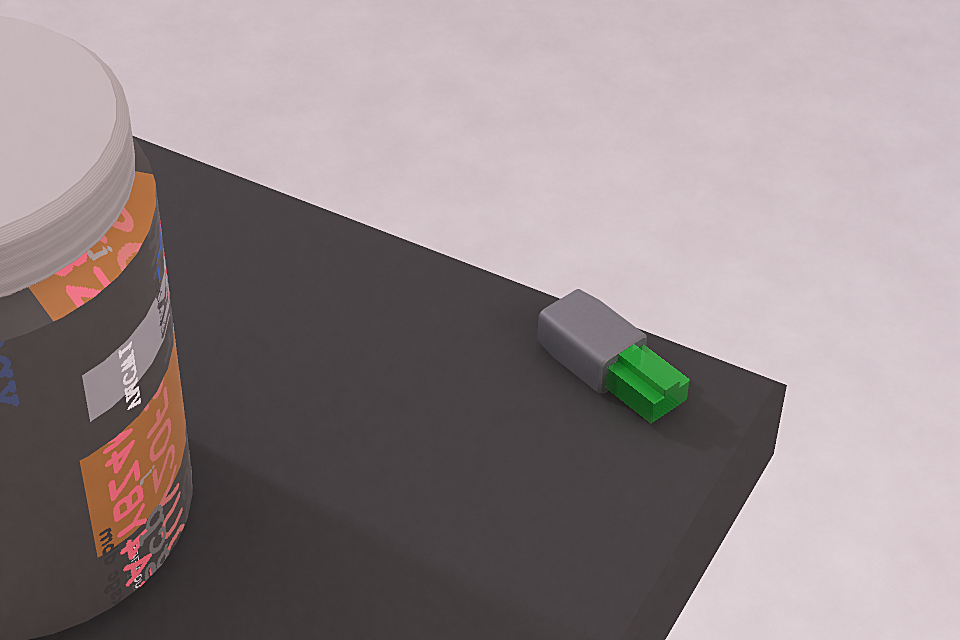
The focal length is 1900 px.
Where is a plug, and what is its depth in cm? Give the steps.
Location: (610, 355)
Edges: (549, 306), (675, 406)
Size in the image = √((675 − 549)² + (406 − 306)²) = 161 px
Actual size ≈ 3.8 cm
Depth = focal length × actual size ÷ size in the image = 1900 × 3.8 ÷ 161 = 44.8 cm
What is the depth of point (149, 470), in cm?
37.0
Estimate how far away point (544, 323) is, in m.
0.438
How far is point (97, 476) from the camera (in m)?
0.355
